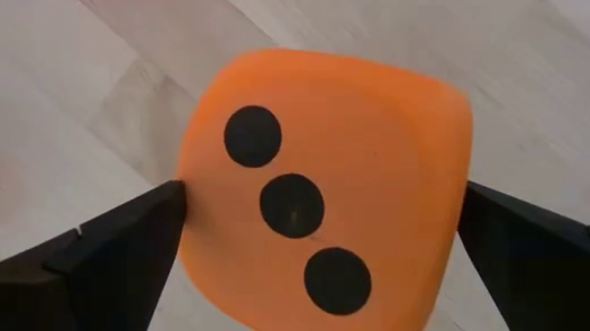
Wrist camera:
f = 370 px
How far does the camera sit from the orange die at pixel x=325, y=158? 9.5 centimetres
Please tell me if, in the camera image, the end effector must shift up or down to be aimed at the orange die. up
